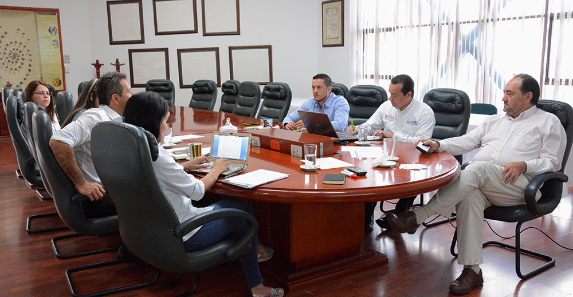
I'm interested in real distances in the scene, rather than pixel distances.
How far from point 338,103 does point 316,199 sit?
2.18m

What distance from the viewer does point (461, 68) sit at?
5.37 m

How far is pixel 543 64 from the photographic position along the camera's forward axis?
453 cm

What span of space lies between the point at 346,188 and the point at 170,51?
6.83 metres

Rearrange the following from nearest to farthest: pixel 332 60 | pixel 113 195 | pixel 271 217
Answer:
pixel 113 195 < pixel 271 217 < pixel 332 60

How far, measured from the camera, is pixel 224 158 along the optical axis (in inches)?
92.7

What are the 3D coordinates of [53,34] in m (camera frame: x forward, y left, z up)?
(7.91, 4.11, 2.01)

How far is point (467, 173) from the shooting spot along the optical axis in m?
2.41

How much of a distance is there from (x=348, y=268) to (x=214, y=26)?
6.32 meters

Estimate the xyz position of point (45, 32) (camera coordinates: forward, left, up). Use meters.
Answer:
(7.84, 4.22, 2.03)

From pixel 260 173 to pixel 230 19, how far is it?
6250 millimetres

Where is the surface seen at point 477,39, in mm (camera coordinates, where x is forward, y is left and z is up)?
(5145, -2187, 1256)

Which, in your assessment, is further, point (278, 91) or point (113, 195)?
point (278, 91)

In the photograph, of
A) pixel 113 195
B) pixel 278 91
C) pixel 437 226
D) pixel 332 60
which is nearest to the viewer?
pixel 113 195

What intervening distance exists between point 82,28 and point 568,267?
8134 mm

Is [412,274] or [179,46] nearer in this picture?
[412,274]

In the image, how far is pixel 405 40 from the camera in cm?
601

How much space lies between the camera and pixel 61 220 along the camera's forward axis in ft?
11.9

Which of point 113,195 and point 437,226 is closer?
point 113,195

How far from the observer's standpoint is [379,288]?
2.36 meters

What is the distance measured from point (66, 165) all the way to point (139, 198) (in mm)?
781

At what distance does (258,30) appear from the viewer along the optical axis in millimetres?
7906

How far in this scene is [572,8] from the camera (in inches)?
167
